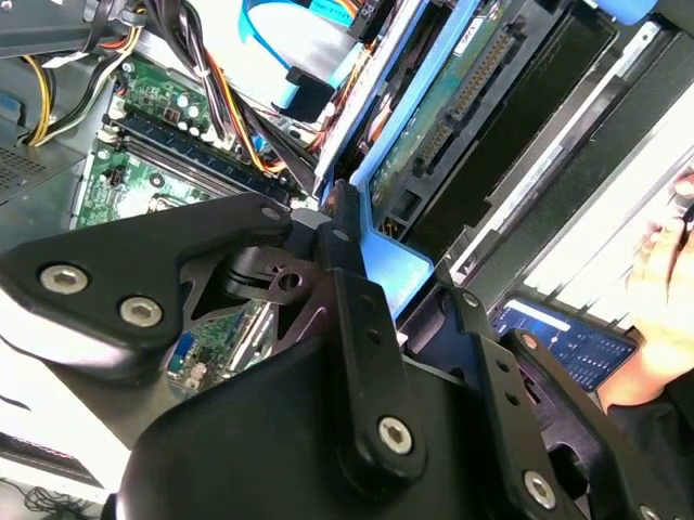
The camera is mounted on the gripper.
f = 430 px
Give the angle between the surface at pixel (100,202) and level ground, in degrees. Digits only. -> 2
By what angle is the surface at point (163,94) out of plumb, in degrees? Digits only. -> 83
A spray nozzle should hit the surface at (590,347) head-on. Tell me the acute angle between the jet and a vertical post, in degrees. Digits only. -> 1
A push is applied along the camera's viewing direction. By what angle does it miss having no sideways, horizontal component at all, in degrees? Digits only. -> 30
